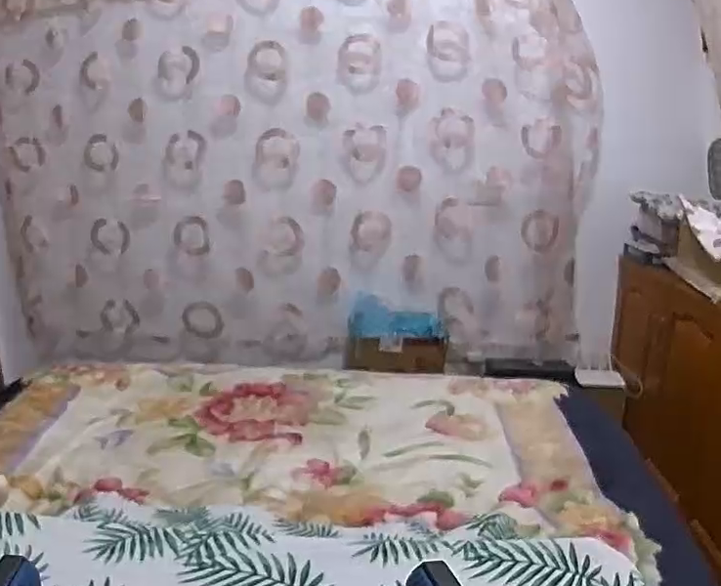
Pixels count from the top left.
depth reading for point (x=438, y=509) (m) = 0.93
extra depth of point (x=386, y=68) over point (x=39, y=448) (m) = 0.98
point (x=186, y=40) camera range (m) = 1.95
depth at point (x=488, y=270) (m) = 2.11
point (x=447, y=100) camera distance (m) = 2.02
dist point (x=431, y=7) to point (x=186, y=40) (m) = 0.86
